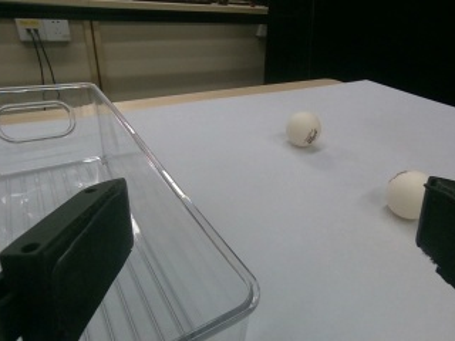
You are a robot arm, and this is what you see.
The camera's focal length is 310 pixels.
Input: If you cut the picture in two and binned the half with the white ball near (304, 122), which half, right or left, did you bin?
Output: right
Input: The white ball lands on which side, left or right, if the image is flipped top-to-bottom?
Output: right
